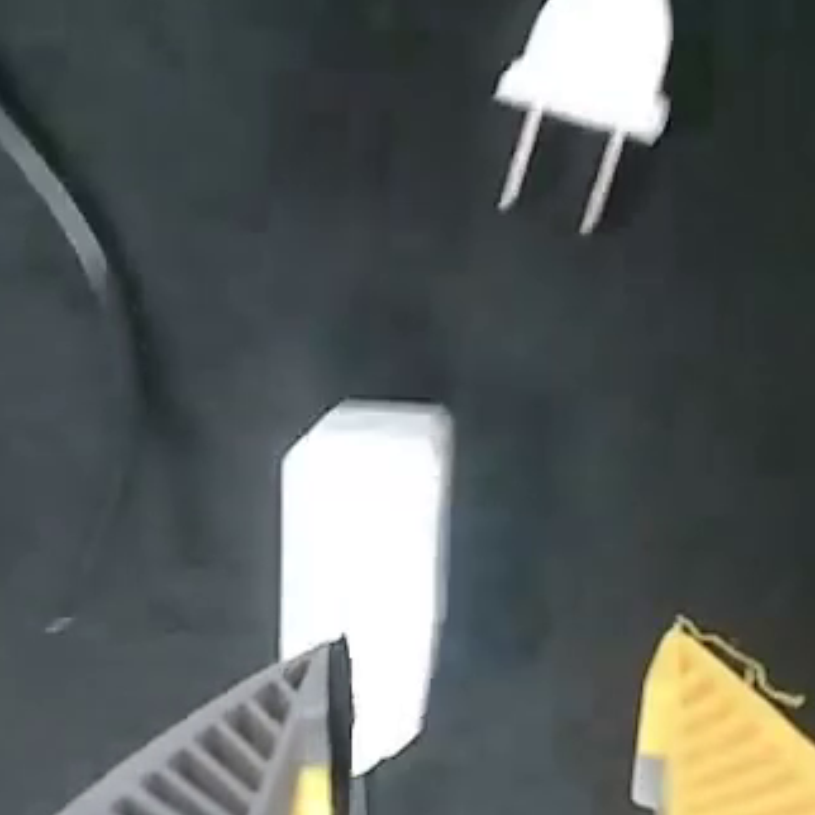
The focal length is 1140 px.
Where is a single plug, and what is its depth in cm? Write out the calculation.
Pixel: (591, 62)
Edges: (510, 67), (665, 73)
Size in the image = √((665 - 510)² + (73 - 67)²) = 155 px
True size ≈ 2.4 cm
Distance = focal length · true size / size in the image = 1140 · 2.4 / 155 = 17.7 cm
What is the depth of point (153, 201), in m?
0.198
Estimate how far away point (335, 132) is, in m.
0.191
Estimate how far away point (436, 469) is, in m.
0.192
